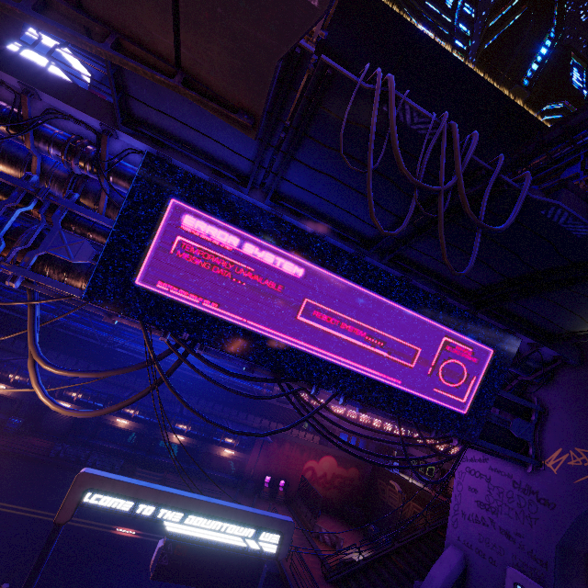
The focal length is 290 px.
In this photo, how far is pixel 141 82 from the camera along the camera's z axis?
6.86 meters

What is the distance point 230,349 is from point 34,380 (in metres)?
5.27

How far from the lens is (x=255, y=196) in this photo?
8.84m

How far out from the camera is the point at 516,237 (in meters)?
7.51

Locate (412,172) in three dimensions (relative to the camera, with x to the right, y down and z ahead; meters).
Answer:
(2.69, -2.78, 6.71)

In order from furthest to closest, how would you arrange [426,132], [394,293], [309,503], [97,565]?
[309,503] > [97,565] > [394,293] > [426,132]

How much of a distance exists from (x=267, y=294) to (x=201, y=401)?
2417 centimetres

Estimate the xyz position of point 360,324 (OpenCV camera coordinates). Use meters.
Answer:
(2.19, 1.01, 9.66)

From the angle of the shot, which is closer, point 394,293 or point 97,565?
point 394,293

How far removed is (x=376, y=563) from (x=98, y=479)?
2175 centimetres

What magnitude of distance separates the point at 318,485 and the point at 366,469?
19.3 feet

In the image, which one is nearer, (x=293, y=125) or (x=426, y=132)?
(x=426, y=132)

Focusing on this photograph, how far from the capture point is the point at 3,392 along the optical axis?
2434 cm

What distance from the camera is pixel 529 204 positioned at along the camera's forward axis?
6410 millimetres

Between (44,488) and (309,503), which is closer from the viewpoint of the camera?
(44,488)

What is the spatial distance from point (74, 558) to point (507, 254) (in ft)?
72.7

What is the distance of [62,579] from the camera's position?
41.6 ft

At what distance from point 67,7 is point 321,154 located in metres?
5.40

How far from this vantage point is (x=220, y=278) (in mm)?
8586

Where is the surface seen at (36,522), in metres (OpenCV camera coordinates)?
(-13.49, 11.95, 15.39)

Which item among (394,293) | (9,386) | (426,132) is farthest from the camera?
(9,386)

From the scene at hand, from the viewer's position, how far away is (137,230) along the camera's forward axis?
315 inches

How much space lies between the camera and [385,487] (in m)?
30.3
